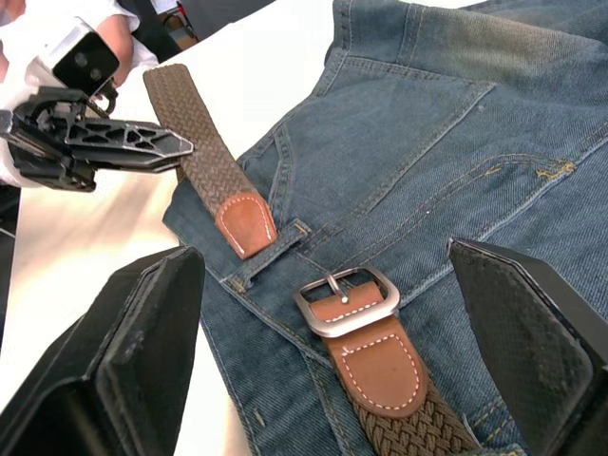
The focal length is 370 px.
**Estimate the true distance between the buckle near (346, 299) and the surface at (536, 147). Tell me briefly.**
The distance separating the buckle near (346, 299) and the surface at (536, 147) is roughly 13.6 centimeters.

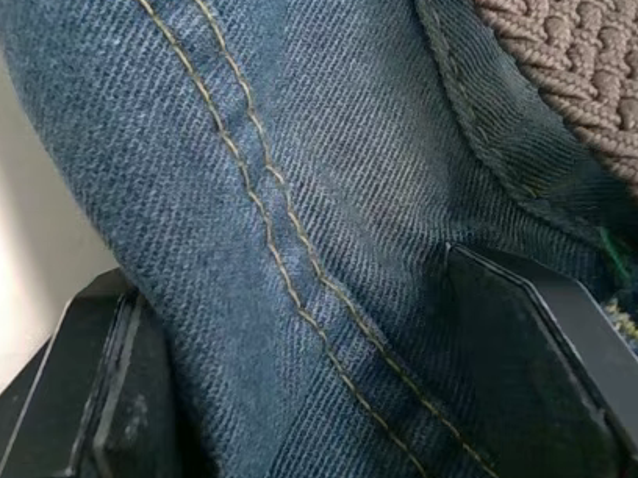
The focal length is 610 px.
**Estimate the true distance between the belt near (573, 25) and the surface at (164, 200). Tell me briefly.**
The distance separating the belt near (573, 25) and the surface at (164, 200) is roughly 6.1 centimeters.

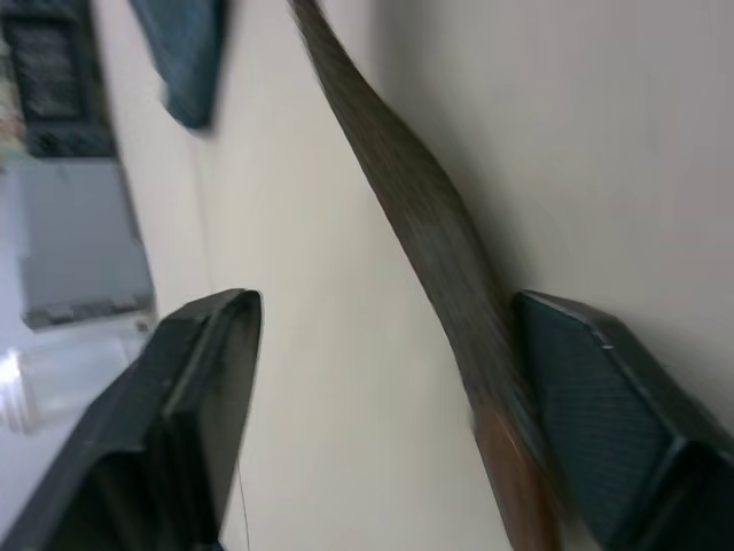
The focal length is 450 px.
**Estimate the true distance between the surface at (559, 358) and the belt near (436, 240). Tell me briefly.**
The distance separating the surface at (559, 358) and the belt near (436, 240) is roughly 3.1 centimeters.

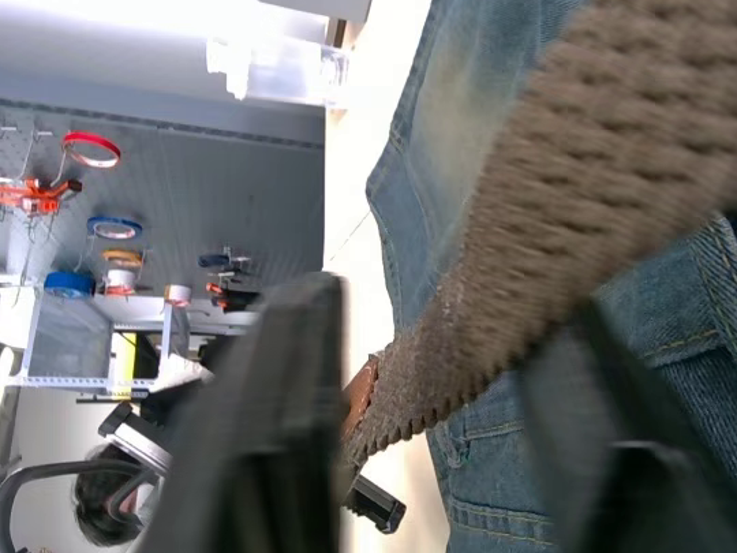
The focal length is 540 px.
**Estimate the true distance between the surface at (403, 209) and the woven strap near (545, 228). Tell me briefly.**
The distance separating the surface at (403, 209) and the woven strap near (545, 228) is roughly 34.5 centimeters.

